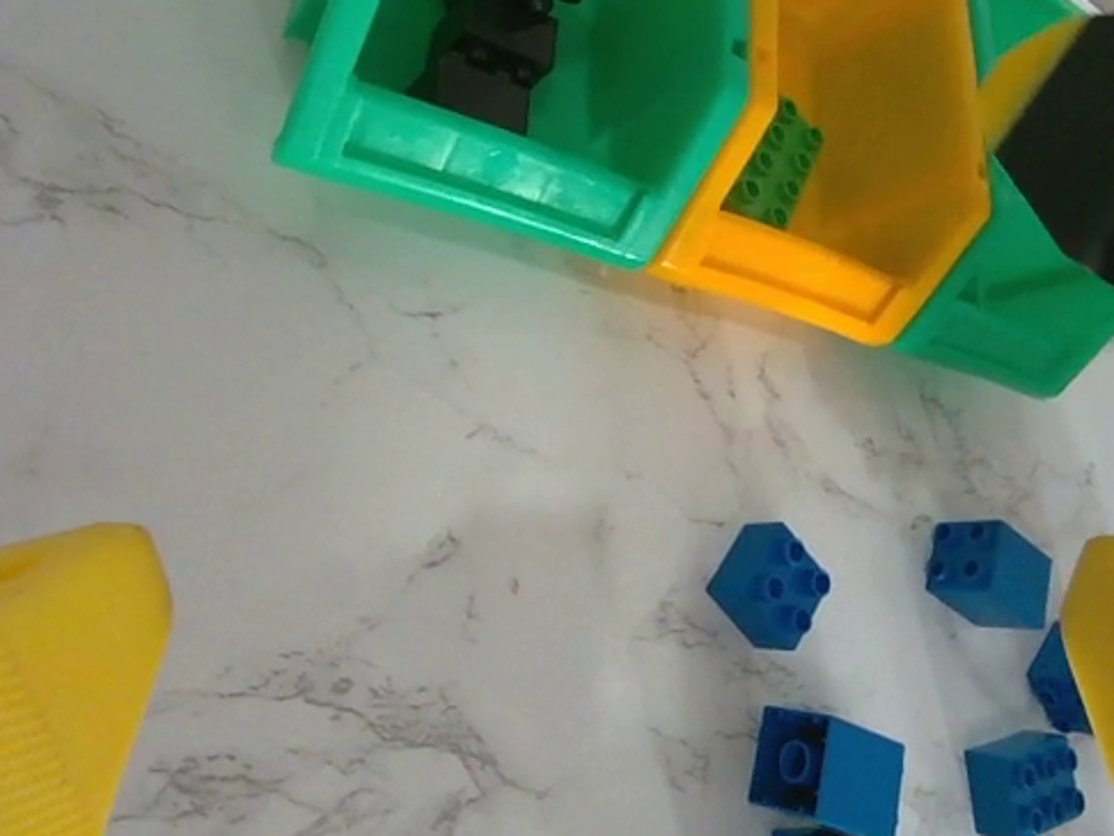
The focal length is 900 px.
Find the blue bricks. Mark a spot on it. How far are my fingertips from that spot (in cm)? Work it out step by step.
Where the fingertips would meet: pixel (615, 577), depth ≈ 9.5 cm
Blue bricks: pixel (771, 582), depth ≈ 30.7 cm
Forward = object depth - fingertip depth = 30.7 - 9.5 = 21.2 cm
Right of the fingertips ≈ 5.5 cm
Down from the fingertips ≈ 6.8 cm
Straight-line distance = sqrt(forward^2 + right^2 + down^2) = sqrt(21.2^2 + 5.5^2 + 6.8^2) = 22.9 cm
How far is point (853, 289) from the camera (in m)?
0.335
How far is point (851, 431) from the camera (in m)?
0.378
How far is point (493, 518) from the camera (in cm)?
27.5
